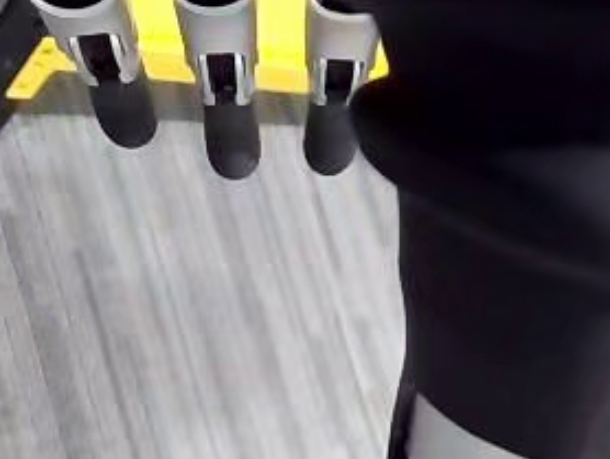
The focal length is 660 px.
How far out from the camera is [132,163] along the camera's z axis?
0.77 meters

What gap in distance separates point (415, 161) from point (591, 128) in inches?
0.61

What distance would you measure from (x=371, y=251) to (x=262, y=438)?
0.33m

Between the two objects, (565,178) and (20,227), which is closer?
(565,178)

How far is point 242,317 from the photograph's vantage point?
792 millimetres

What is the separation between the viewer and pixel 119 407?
67.0 cm

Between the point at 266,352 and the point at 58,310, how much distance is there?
244 millimetres

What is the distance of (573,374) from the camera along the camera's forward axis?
0.199ft

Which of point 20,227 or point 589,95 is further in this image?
point 20,227

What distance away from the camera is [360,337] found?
0.90 metres

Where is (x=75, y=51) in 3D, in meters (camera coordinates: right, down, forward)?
(-0.050, -0.038, 0.151)

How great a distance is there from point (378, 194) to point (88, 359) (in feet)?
1.68

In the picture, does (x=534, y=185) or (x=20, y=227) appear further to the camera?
(x=20, y=227)

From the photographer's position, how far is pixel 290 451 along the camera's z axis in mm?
776

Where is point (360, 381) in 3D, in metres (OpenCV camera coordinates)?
(0.075, 0.204, 0.877)

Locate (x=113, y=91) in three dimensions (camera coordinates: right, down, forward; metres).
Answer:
(-0.047, -0.034, 0.169)

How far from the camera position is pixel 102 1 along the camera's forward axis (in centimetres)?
13.4

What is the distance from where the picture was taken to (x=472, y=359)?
2.65 inches

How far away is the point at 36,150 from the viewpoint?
2.291ft

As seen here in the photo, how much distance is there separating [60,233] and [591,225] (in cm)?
69.1

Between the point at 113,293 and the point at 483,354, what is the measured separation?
0.67m
